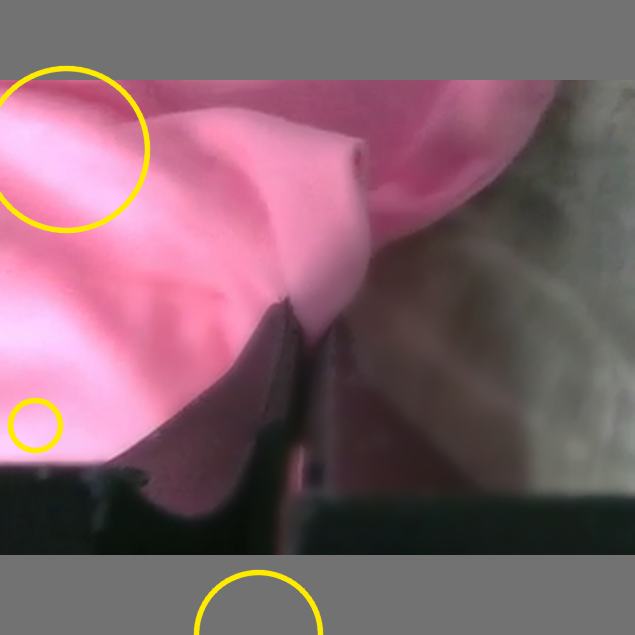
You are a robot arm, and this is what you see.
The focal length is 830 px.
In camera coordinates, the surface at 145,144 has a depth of 0.169 metres.
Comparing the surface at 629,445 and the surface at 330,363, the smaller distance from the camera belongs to the surface at 330,363.
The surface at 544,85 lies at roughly 0.155 metres from the camera.
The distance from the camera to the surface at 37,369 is 0.186 metres.
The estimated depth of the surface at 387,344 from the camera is 0.192 metres.
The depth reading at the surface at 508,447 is 0.191 metres.
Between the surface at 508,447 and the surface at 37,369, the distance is 0.107 metres.
